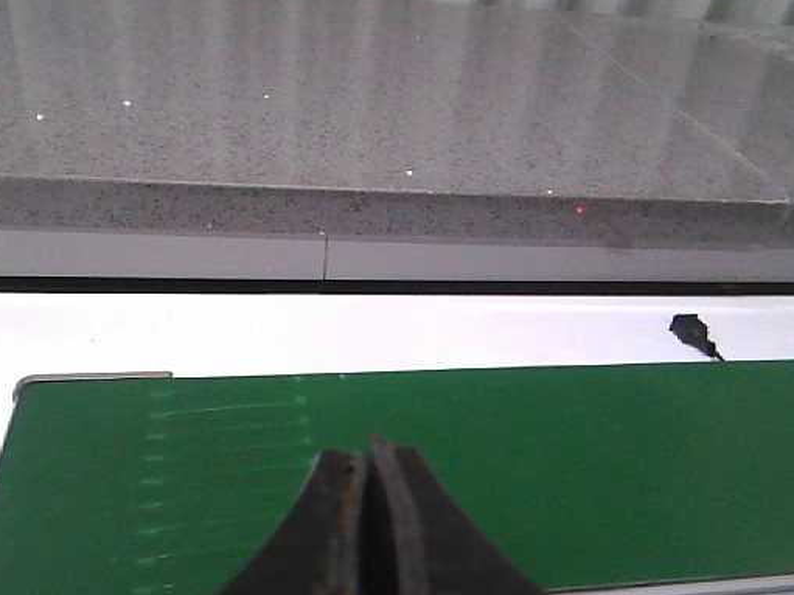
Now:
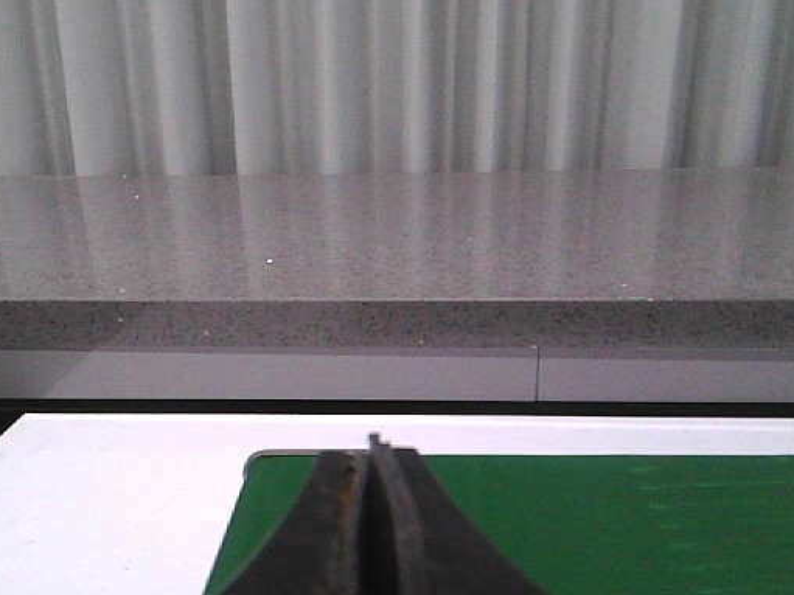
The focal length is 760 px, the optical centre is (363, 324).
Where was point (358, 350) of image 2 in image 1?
[143, 232]
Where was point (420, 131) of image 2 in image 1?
out of view
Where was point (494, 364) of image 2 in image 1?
[284, 247]
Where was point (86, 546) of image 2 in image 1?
out of view
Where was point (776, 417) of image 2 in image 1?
[530, 294]
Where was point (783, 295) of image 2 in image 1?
[546, 191]
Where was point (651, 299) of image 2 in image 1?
[432, 191]
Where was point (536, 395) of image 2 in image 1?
[324, 275]
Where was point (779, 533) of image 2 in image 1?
[500, 449]
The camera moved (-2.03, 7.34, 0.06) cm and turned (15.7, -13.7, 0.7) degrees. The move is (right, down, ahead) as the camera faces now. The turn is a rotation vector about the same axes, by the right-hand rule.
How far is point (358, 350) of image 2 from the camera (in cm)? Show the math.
Match in image 1: (143, 232)
Lens distortion: small
Without the rotation = (143, 232) rotated by (-15.7, 13.7, -0.7) degrees = (331, 444)
Shift in y = 444 − 350 = 94 px
Pixels from centre = 444 − 324 = 120 px
Depth = (focal length × move down − pixels from centre × move ahead) / shift = (760 × 7.34 − 120 × 0.06) / 94 = (5578.4 − 7.2) / 94 = 5571.2 / 94 = 59.3 cm
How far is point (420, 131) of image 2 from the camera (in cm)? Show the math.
Match in image 1: out of view, so can't triangulate
Depth by eye ≈ 115.4 cm
